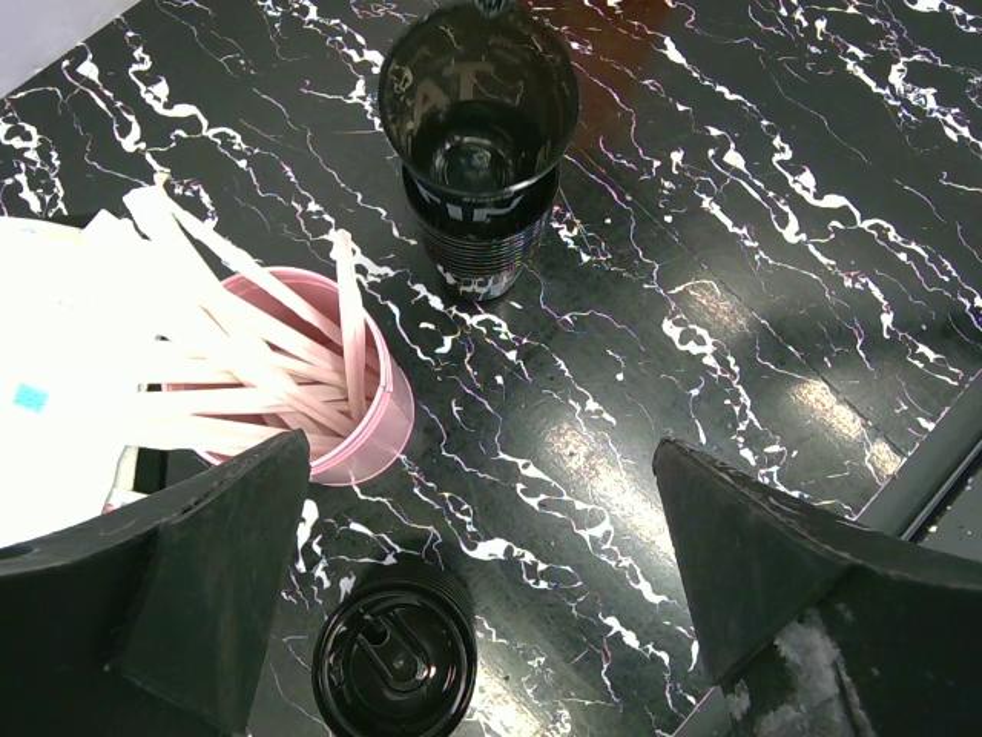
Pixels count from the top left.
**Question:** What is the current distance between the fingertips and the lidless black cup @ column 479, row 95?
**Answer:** 223 millimeters

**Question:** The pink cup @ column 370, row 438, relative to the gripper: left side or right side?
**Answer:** left

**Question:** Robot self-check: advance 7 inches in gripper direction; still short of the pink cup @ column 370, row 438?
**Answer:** no

